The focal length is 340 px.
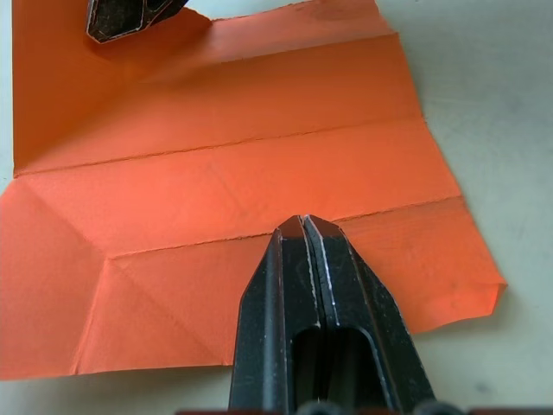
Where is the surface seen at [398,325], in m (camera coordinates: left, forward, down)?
(-0.022, 0.061, 0.021)

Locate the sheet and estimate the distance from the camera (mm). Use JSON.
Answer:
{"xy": [259, 163], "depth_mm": 120}

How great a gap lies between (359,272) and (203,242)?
0.05m

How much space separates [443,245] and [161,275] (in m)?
0.08

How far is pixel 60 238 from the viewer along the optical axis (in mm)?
103

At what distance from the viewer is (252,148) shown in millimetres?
125

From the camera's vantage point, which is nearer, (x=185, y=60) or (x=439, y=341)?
(x=439, y=341)

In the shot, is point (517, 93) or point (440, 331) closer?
point (440, 331)

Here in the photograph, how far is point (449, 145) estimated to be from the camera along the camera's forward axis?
0.12 meters

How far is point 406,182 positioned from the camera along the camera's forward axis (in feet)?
0.35

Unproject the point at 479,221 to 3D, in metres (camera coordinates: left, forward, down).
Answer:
(-0.061, 0.101, 0.005)

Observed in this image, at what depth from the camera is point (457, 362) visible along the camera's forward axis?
0.270ft

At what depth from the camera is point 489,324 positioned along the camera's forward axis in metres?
0.09

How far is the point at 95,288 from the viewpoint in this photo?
0.09 metres

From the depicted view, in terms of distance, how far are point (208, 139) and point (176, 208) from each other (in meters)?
0.03

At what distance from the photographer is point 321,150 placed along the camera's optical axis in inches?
4.70

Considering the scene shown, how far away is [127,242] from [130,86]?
0.197ft

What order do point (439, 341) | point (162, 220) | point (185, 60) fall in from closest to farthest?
point (439, 341) < point (162, 220) < point (185, 60)
